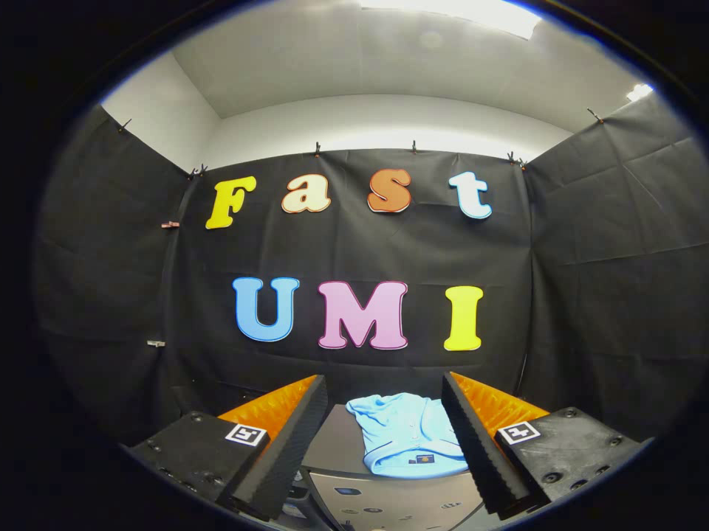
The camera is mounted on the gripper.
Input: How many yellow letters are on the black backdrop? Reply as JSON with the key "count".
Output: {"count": 2}
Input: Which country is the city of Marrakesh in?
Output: Morocco
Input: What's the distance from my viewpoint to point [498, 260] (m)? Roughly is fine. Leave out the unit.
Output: 0.91
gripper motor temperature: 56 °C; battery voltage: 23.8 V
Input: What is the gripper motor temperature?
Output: 56 °C
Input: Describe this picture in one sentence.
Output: A fisheye view past two gripper fingers shows a light blue garment on a table in front of a black curtain with colourful letters on it.
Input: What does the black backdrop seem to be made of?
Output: It seems to be made of fabric.
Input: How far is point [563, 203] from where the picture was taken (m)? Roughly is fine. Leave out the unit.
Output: 0.73
